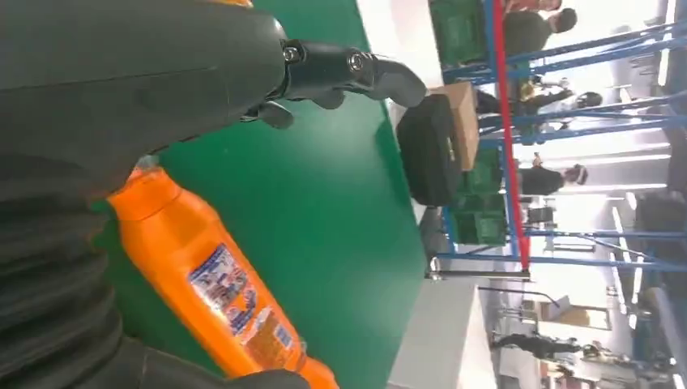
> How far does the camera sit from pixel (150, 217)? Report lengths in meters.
~0.277 meters
